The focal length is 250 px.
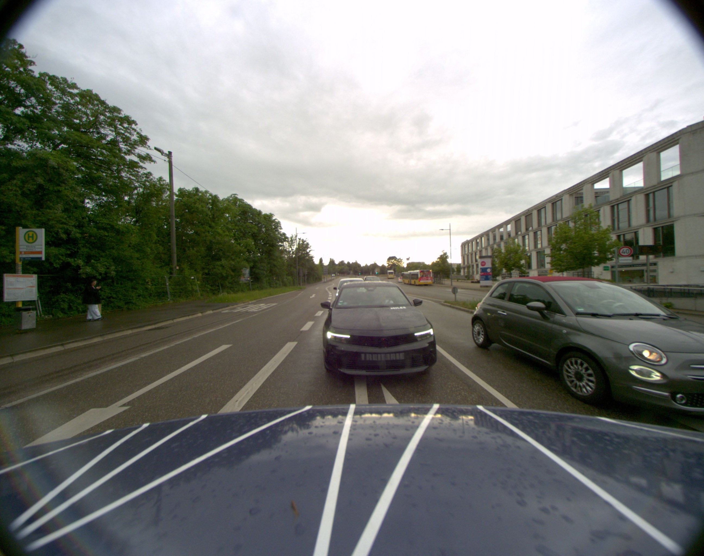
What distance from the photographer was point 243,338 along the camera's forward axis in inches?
293

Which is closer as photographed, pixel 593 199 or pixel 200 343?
pixel 200 343

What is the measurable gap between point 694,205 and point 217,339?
40624 millimetres

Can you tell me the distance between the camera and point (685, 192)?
2378 cm

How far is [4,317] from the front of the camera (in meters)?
9.38

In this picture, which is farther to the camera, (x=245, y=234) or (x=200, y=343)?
(x=245, y=234)

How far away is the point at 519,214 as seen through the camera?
54.0 meters

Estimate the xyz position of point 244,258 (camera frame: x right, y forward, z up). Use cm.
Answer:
(-1178, 2670, 239)

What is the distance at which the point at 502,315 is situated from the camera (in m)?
4.49

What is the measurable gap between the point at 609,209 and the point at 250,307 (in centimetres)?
4445

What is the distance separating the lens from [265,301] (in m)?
20.8

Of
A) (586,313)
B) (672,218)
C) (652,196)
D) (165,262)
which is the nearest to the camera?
(586,313)

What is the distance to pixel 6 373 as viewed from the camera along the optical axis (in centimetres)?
534

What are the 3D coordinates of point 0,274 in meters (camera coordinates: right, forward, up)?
(-14.02, 9.82, 0.23)

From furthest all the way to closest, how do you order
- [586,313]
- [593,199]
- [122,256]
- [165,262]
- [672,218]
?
[593,199] → [672,218] → [165,262] → [122,256] → [586,313]

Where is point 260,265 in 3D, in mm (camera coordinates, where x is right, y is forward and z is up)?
(-12602, 33508, 2033)

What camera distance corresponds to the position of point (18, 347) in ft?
21.9

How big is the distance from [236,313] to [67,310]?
7069mm

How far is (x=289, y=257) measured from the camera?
55805 millimetres

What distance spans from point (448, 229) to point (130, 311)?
131 ft

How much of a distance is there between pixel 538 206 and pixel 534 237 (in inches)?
233

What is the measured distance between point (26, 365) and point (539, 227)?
6071 cm
